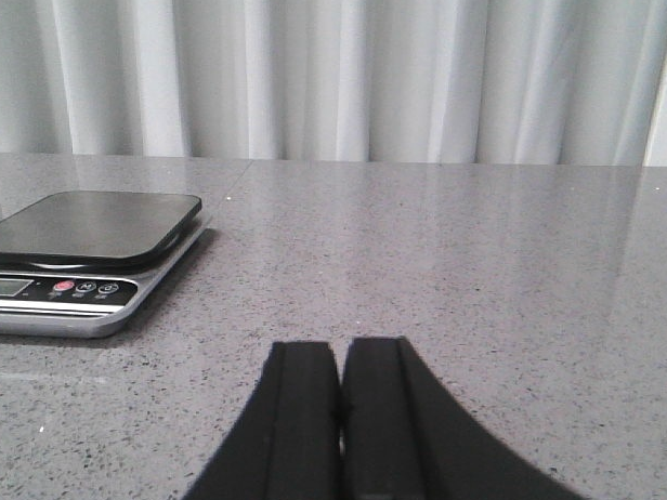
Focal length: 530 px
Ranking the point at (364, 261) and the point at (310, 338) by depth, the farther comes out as the point at (364, 261).
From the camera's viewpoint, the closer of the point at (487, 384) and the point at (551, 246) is the point at (487, 384).
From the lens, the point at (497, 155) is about 79 cm away.
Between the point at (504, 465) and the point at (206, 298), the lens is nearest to the point at (504, 465).
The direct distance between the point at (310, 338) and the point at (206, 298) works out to 9 cm.
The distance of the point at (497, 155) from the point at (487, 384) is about 57 cm.
